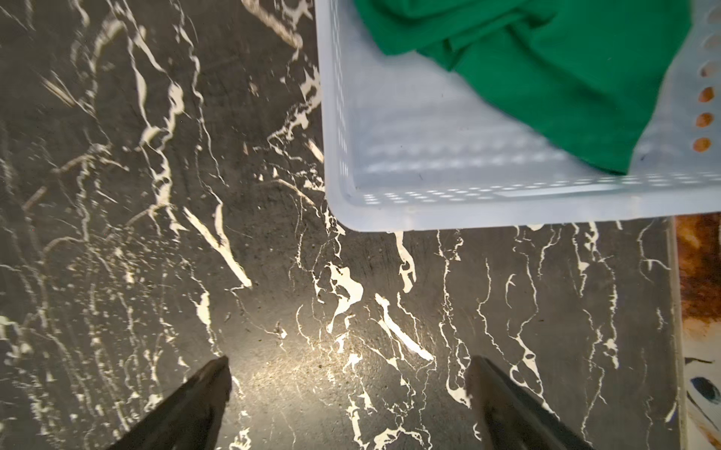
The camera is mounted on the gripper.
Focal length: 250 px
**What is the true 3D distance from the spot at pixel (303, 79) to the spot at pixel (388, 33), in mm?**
67

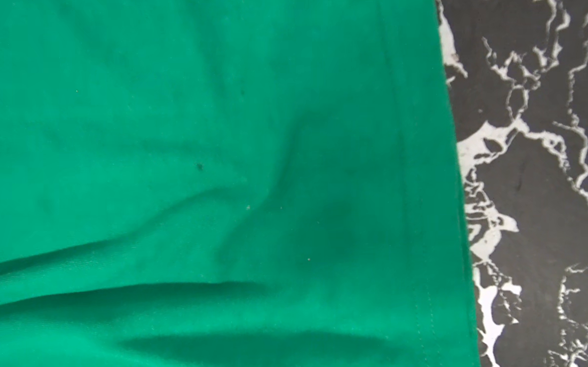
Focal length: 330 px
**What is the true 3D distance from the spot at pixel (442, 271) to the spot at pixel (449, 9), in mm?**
97

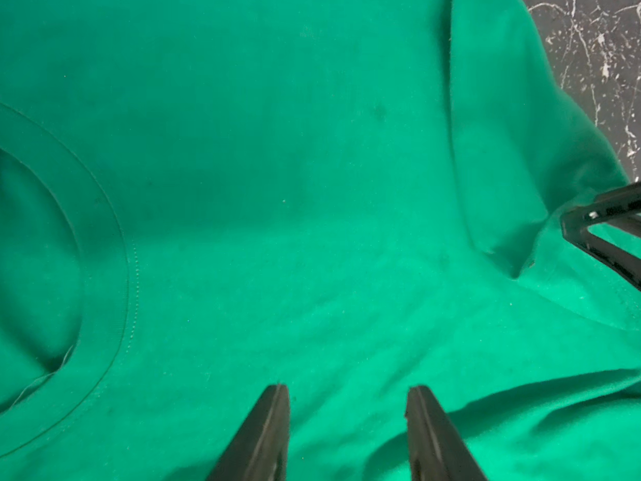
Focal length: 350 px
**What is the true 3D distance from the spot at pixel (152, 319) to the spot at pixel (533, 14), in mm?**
297

